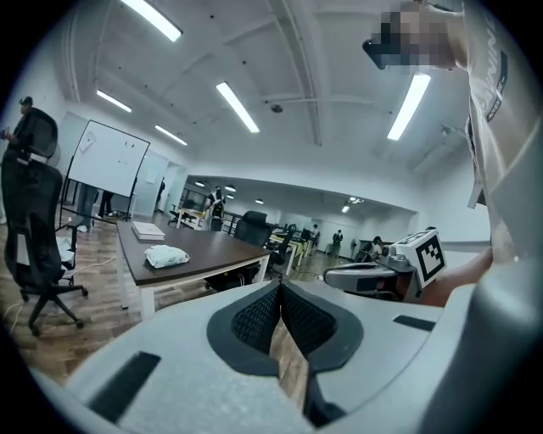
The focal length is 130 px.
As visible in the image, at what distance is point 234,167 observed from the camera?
154.78 inches

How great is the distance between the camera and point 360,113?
6.089 feet

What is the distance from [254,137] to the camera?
3.830m

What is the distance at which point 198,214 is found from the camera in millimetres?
3030

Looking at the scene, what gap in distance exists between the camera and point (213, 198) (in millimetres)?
2758

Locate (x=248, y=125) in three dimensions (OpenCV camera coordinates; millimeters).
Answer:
(-567, -1865, 2259)

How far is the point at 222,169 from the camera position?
13.449ft

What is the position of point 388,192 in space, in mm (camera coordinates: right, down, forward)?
(2601, -573, 2406)

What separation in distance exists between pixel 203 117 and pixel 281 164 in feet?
10.069

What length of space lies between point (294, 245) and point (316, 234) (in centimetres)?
223.1

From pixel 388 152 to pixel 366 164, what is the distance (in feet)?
2.257

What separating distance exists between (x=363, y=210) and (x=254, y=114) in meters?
5.027

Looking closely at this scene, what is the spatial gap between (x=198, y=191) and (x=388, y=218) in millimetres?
7894

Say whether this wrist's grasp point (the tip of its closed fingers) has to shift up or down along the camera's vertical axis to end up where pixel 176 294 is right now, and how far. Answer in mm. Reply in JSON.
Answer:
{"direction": "down", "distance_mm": 823}

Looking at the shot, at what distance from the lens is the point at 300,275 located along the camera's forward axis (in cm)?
297.1

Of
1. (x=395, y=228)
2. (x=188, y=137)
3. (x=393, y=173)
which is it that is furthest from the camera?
(x=188, y=137)

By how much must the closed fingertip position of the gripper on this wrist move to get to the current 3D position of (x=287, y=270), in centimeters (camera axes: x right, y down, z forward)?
(24.7, 117.8, 271.0)

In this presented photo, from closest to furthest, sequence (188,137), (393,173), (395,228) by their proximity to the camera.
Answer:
1. (393,173)
2. (395,228)
3. (188,137)

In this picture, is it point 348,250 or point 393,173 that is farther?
point 348,250

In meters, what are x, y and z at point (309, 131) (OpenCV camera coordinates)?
(0.858, -2.225, 2.919)

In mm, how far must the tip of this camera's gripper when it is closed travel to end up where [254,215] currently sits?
1498

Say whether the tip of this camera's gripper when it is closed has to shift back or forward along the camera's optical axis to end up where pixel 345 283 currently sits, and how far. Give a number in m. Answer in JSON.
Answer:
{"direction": "forward", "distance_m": 0.049}

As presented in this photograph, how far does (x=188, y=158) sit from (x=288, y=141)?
4.250 metres

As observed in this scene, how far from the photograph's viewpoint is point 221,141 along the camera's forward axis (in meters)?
4.320

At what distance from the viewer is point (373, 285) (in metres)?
0.141

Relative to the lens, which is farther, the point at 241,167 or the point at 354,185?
the point at 241,167

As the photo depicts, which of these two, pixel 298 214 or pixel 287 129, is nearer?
pixel 287 129
